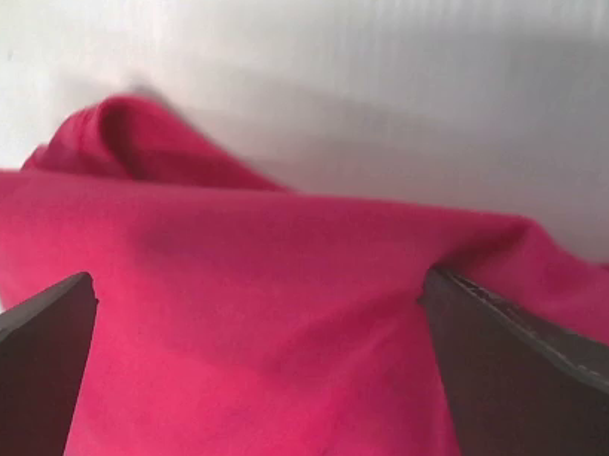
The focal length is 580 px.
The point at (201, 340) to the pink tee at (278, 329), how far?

3.0 cm

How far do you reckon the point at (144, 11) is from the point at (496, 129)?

12.1 cm

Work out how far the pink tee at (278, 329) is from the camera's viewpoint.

16.9 cm

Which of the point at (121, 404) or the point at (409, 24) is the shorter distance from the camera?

the point at (409, 24)

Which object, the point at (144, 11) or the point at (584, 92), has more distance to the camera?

the point at (144, 11)

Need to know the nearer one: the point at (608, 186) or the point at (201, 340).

the point at (608, 186)

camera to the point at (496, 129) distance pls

14.1 cm

